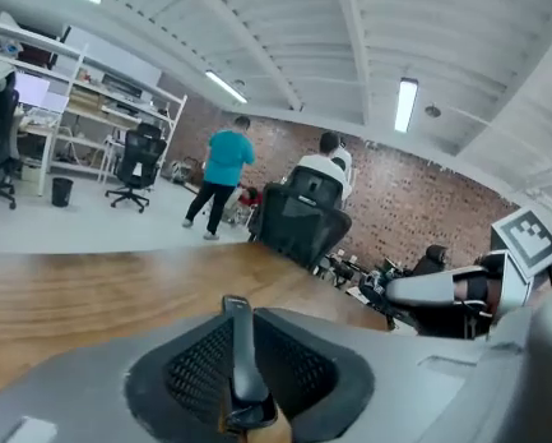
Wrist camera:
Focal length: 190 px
What is the depth value of the surface at (388, 119)? Give it in m.
2.81 m

What is the depth value of the surface at (94, 129)? Give it in m.
2.00 m

What is the depth value of the surface at (202, 261)? Give it in m.
0.49 m

